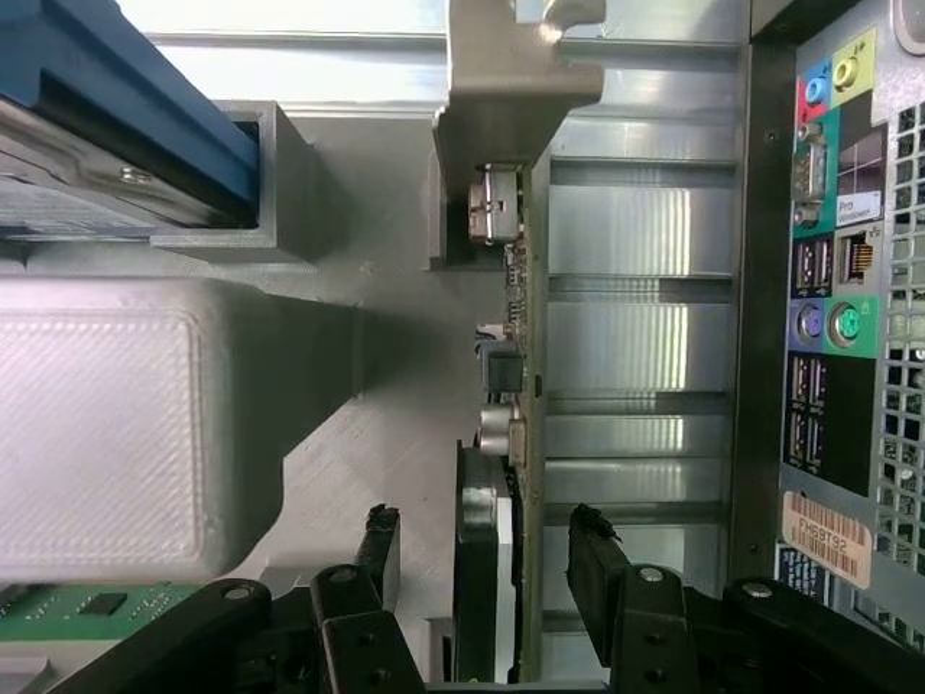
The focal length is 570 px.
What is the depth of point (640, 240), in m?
0.197
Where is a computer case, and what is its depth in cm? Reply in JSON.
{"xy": [762, 362], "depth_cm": 18.3}
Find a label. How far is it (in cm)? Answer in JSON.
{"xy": [860, 208], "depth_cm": 15.1}
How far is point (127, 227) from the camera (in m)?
0.154
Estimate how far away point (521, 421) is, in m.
0.115
